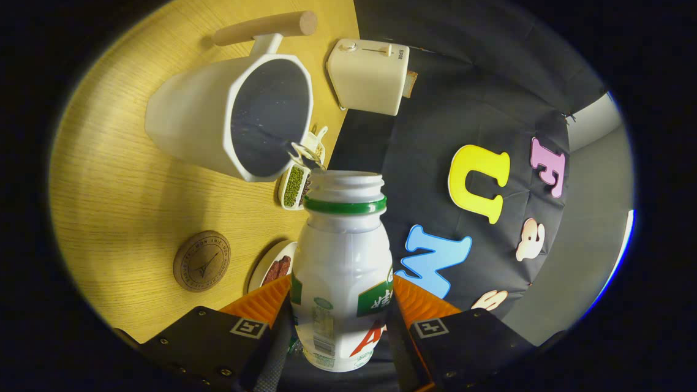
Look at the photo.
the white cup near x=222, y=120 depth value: 61 mm.
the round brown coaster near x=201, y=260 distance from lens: 178 mm.
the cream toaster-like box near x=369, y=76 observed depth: 334 mm.
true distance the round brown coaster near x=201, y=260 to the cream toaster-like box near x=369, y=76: 448 mm.
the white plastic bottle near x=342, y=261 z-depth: 85 mm.
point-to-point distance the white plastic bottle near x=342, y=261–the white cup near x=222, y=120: 84 mm.
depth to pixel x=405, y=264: 715 mm.
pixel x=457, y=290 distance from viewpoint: 696 mm.
